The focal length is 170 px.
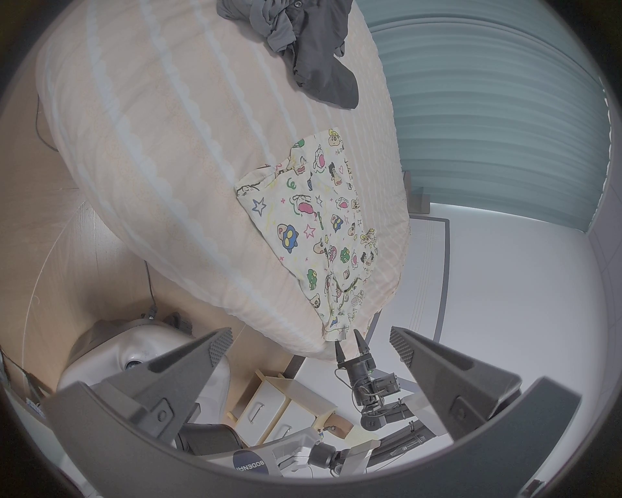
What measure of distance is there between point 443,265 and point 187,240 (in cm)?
152.8

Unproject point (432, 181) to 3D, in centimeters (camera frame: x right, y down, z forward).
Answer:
(127.3, -70.0, 142.6)

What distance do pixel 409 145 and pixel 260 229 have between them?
1750 millimetres

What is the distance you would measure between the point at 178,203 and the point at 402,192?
1451mm

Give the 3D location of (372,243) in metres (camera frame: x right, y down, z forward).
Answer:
(0.266, -0.023, 0.690)

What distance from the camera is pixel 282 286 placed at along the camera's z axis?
0.305m

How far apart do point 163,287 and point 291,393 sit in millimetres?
800

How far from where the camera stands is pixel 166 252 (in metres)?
0.168

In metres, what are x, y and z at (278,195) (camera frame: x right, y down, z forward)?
(-0.047, -0.079, 0.240)

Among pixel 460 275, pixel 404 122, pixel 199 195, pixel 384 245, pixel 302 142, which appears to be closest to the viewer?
pixel 199 195

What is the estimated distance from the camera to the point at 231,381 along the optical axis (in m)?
0.709

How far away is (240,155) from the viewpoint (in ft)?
0.651

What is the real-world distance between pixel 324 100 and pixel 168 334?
0.671 m

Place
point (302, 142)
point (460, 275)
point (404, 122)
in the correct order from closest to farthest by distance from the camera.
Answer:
point (302, 142) → point (460, 275) → point (404, 122)

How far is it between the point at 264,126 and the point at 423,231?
161.6 centimetres

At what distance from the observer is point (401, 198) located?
112.8cm

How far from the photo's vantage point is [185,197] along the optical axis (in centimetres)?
15.7

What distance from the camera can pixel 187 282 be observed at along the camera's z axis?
21.4 centimetres

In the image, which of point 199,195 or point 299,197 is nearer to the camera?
point 199,195

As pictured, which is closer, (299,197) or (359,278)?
(299,197)

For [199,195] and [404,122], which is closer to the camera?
[199,195]

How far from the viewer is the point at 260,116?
207 mm

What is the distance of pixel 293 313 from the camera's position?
349mm
